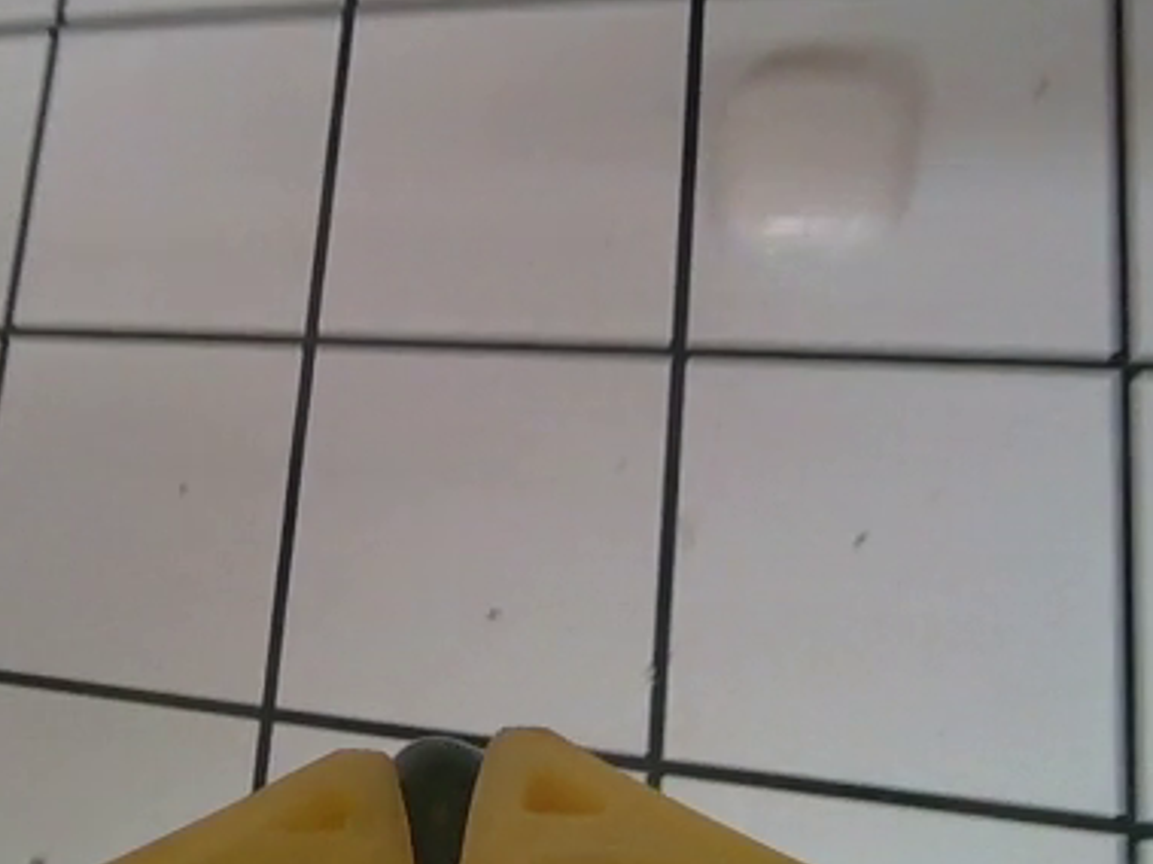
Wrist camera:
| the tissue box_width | not in this picture |
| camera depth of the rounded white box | 11.9 inches |
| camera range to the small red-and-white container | not visible |
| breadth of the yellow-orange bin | yellow-orange bin not visible |
